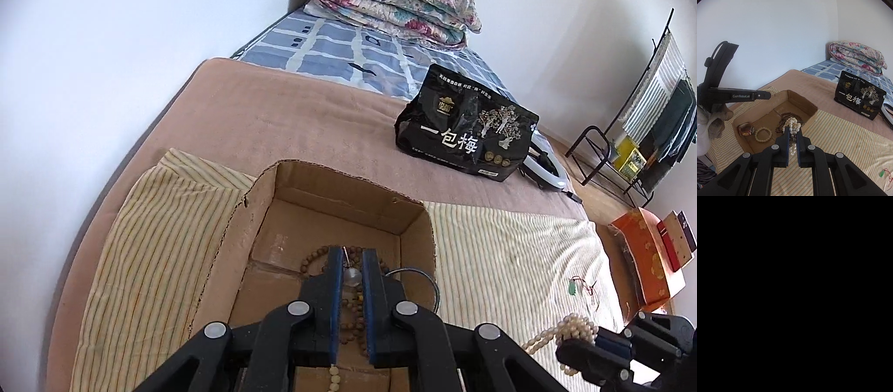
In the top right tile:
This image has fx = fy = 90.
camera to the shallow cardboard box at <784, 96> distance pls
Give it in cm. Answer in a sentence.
Along the camera's viewing axis, the shallow cardboard box at <784, 96> is 40 centimeters out.
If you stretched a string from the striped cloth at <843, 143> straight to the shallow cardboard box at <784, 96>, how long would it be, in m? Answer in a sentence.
The direct distance between the striped cloth at <843, 143> and the shallow cardboard box at <784, 96> works out to 0.30 meters.
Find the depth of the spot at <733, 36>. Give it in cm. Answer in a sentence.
The camera sees the spot at <733, 36> at a depth of 29 centimeters.
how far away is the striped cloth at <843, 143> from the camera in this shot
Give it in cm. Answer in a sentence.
The distance between the lens and the striped cloth at <843, 143> is 25 centimeters.
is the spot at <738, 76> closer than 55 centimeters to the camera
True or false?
True
